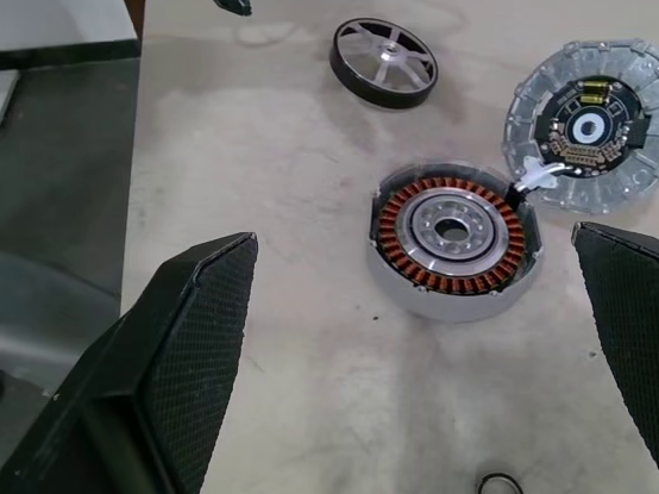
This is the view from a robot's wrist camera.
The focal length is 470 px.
1. Is the spoked rotor small enough across to fit a 1.6 inches opening?
(A) Yes (B) No
(B) No
2. How far into the scene is the lid, counting from the camera?
(A) 20.4 inches (B) 43.8 inches (C) 4.4 inches (D) 9.5 inches
(D) 9.5 inches
3. depth from camera for the spoked rotor
(A) 13.5 inches (B) 9.5 inches (C) 6.7 inches (D) 19.2 inches
(A) 13.5 inches
